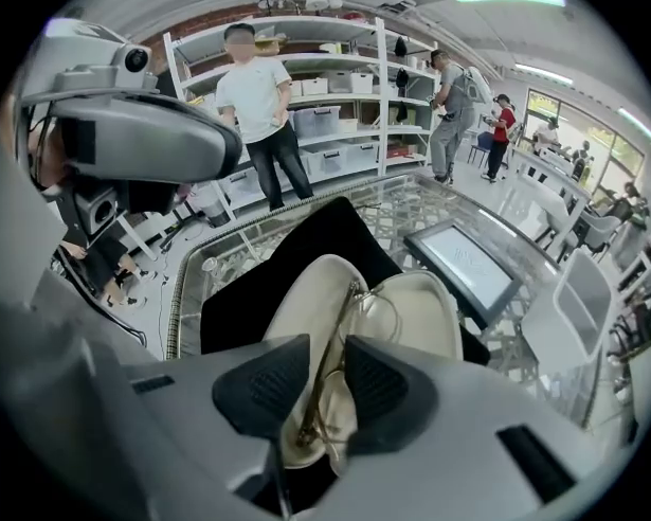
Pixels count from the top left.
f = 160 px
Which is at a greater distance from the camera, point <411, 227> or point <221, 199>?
point <221, 199>
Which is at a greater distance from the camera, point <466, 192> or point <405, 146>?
point <405, 146>
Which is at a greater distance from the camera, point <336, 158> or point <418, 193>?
point <336, 158>
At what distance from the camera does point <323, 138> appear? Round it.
1.4m
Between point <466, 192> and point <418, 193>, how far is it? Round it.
2.2m
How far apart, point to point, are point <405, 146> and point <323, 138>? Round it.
1.5m
